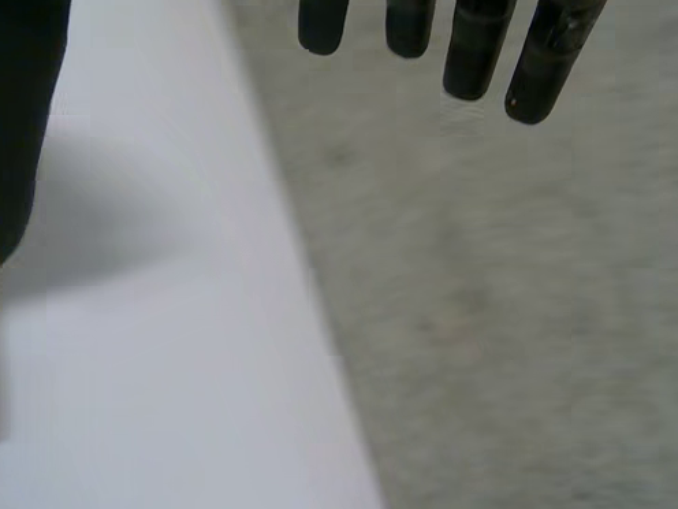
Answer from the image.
Does point (644,84) appear closer to the camera than point (264,363) in this picture? Reply YES or NO. NO
Along the viewing direction, how far away is point (503,137)? Reply in plain English. Roughly 53.7 centimetres.
96 centimetres — is point (606,118) closer than that to the camera? Reply YES or NO. YES
Which is farther out, point (89,449) or point (187,225)? Reply in plain English. It's point (187,225).
What is the distance between the camera and point (524,230)? Reply in plain English. 54.6 centimetres.
What's the distance between point (187,225) and point (524,230)? Reply in plain English. That's roughly 33.6 centimetres.
